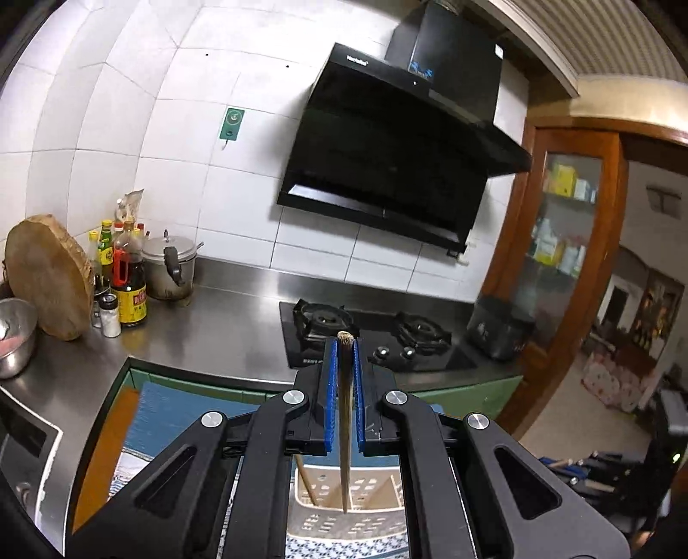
camera-to-point (373, 299) distance ... 1.212 m
distance to point (292, 187) minus distance to point (217, 392) ... 0.369 m
point (542, 190) depth (from camera) ... 1.117 m
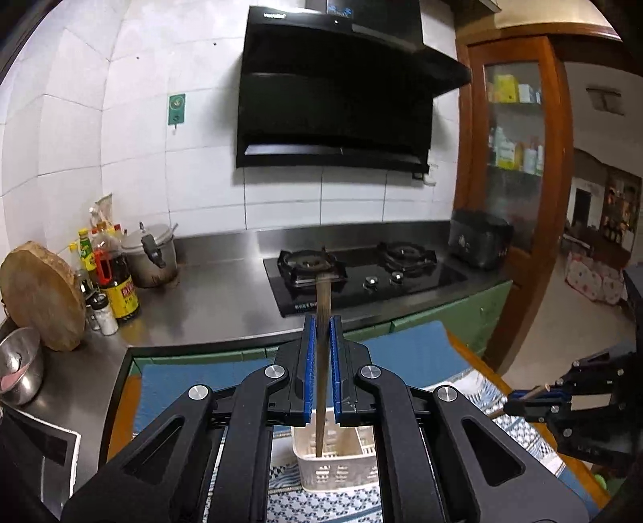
camera-to-black range hood @ (342, 93) distance ... 0.822 m
point (520, 342) depth (from camera) ... 1.083 m
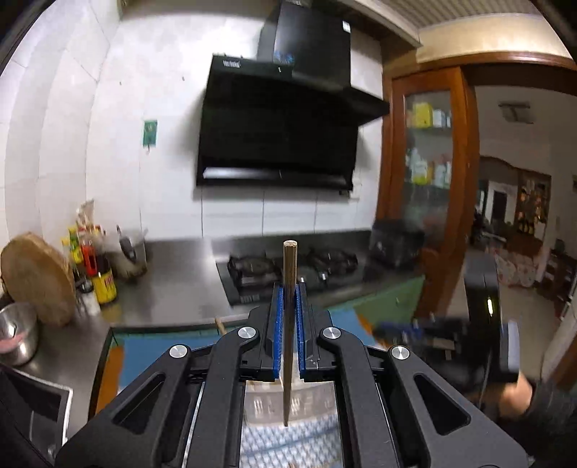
camera-to-point (332, 261) distance ... 1.111 m
point (422, 189) depth (from camera) ... 1.242 m
